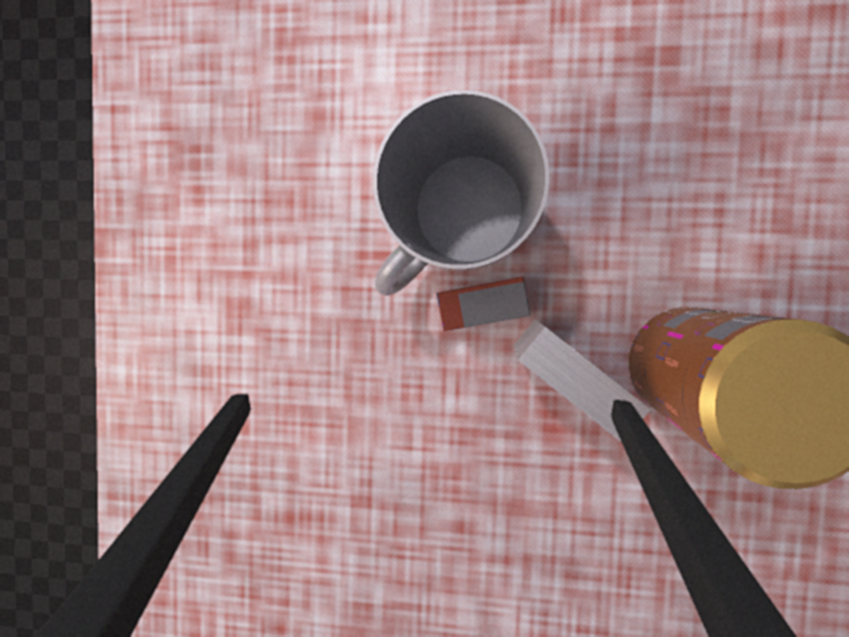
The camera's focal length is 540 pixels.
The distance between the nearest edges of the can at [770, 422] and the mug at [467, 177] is 8.6cm.
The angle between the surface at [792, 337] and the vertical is 88°.
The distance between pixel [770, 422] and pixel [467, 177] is 20.3cm.
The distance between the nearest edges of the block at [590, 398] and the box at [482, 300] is 0.5cm.
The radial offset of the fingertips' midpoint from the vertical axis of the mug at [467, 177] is 7.5cm.
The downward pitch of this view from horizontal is 82°.
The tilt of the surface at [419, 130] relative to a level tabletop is 88°.
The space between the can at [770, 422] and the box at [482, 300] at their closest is 6.3cm.
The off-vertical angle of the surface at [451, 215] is 90°.
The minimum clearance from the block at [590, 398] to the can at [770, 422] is 0.6cm.
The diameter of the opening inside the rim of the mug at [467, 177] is 7.4cm.
